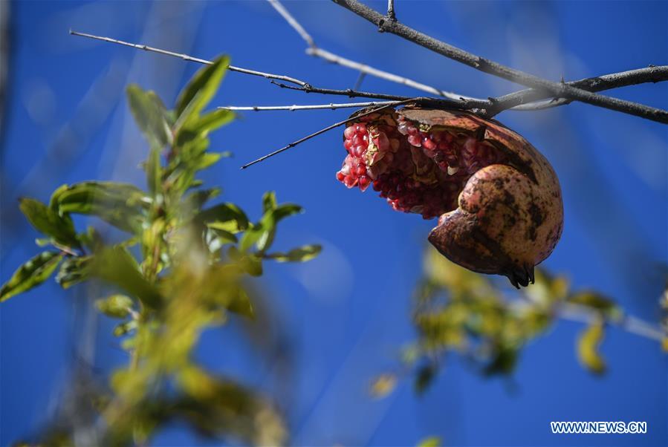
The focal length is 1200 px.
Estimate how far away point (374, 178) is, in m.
0.51
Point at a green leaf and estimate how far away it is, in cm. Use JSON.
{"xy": [105, 203], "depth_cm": 48.9}
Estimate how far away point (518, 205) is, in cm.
45.4
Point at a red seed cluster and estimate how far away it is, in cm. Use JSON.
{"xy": [412, 162], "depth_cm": 51.7}
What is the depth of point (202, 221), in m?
0.51
